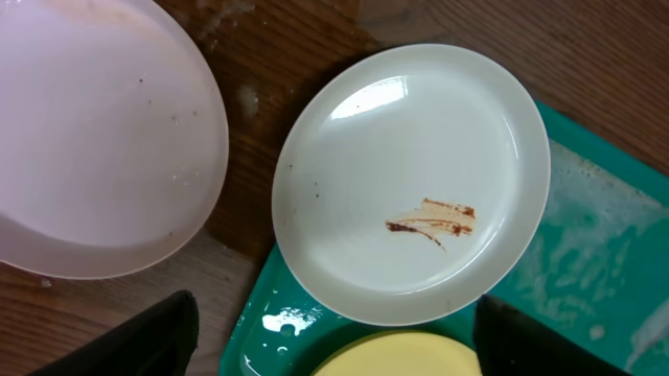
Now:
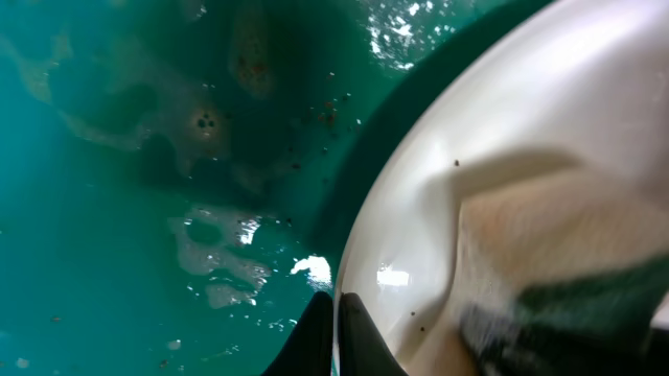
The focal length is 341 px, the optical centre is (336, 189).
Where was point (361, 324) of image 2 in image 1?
on the gripper
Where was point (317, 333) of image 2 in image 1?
on the gripper
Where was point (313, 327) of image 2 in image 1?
on the gripper
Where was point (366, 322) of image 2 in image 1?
on the gripper
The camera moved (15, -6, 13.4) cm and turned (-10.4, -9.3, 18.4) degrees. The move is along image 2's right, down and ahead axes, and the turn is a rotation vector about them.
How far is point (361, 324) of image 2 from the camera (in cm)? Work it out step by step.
Match in image 1: it moves with the camera, so can't triangulate
Depth by eye ≈ 7.3 cm
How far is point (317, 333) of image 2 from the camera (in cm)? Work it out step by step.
Match in image 1: it moves with the camera, so can't triangulate
Depth by eye ≈ 6.9 cm
